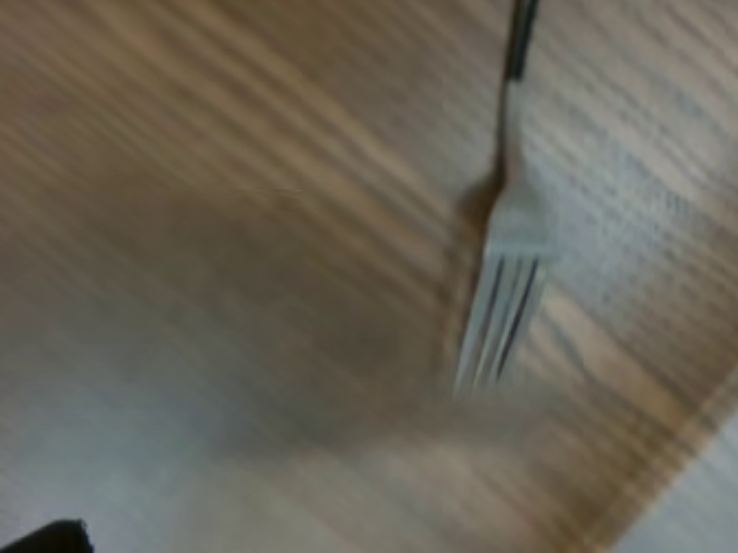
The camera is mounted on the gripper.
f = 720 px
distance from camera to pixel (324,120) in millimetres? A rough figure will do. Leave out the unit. 187
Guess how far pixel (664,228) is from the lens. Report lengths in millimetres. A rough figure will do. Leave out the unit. 191
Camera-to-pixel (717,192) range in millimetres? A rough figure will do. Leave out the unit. 189
